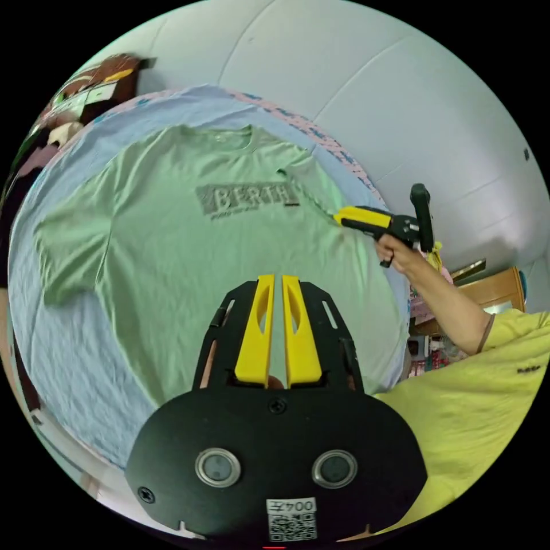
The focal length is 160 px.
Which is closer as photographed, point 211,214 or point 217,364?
point 217,364

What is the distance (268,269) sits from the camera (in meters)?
0.32

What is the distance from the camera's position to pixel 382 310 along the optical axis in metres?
0.47

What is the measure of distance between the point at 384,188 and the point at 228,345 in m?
1.68

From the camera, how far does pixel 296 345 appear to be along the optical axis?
0.240ft

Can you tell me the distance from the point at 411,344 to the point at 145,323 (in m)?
3.28

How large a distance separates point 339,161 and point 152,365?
1042mm

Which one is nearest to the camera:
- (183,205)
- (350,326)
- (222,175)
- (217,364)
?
(217,364)

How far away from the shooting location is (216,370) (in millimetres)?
61

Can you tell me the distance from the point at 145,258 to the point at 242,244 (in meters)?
0.18

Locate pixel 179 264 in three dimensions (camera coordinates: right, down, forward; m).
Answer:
(-0.167, -0.027, 0.244)

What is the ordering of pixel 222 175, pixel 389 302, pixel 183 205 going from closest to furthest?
pixel 183 205 → pixel 222 175 → pixel 389 302

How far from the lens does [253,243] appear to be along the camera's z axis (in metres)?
0.32

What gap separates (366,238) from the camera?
1.717 ft

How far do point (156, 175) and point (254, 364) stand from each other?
0.41m

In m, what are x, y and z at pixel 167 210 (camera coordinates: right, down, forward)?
(-0.213, -0.134, 0.250)

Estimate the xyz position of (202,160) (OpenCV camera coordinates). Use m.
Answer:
(-0.187, -0.296, 0.309)

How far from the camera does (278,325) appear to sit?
0.29 metres

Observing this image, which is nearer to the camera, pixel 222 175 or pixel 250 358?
pixel 250 358

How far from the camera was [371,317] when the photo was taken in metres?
0.44

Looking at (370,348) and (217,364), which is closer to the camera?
(217,364)

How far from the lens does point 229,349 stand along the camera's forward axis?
0.228ft

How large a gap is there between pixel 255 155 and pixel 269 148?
86 mm
